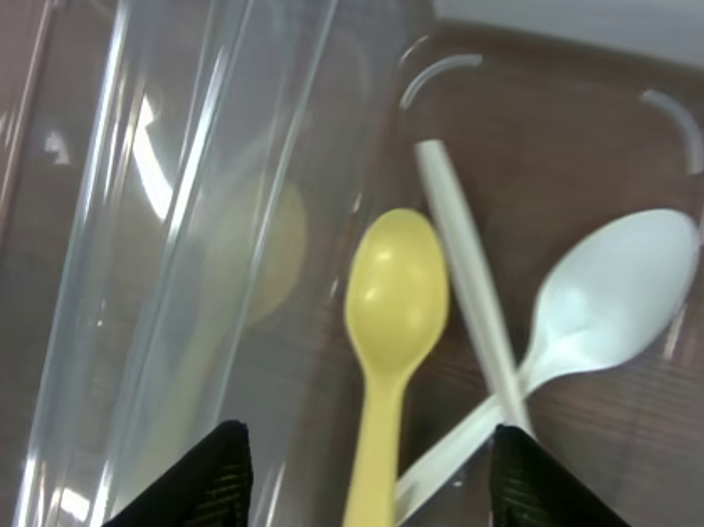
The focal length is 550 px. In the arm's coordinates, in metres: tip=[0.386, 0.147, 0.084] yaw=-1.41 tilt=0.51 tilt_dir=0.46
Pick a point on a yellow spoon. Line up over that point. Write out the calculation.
Yellow spoon: pixel (399, 286)
Where the gripper would land: (410, 373)
Offset right in the picture: about -0.005 m
Offset up in the picture: about 0.028 m
Picture right, in the arm's axes = (cos(yaw), sin(yaw)) = (cos(-1.41), sin(-1.41)) = (0.160, -0.987)
Picture up, in the arm's axes = (-sin(yaw), cos(yaw)) = (0.987, 0.160)
Move = offset right * picture right + offset up * picture up = -0.005 * (0.160, -0.987) + 0.028 * (0.987, 0.160) = (0.027, 0.009) m
New position = tip + move = (0.386, 0.147) + (0.027, 0.009) = (0.413, 0.156) m
Length of the move = sqrt(0.027^2 + 0.009^2) = 0.028 m
Lined up to begin with (within 0.02 m)? 0.028 >= 0.02, so no
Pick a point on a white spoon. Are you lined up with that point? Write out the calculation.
White spoon: pixel (615, 286)
Where the gripper would land: (410, 373)
Offset right in the picture: about 0.062 m
Offset up in the picture: about 0.028 m
Picture right, in the arm's axes = (cos(yaw), sin(yaw)) = (cos(-1.41), sin(-1.41)) = (0.160, -0.987)
Picture up, in the arm's axes = (-sin(yaw), cos(yaw)) = (0.987, 0.160)
Move = offset right * picture right + offset up * picture up = 0.062 * (0.160, -0.987) + 0.028 * (0.987, 0.160) = (0.038, -0.057) m
New position = tip + move = (0.386, 0.147) + (0.038, -0.057) = (0.424, 0.090) m
Length of the move = sqrt(0.038^2 + (-0.057)^2) = 0.069 m
Lined up (within 0.02 m)? 0.069 >= 0.02, so no
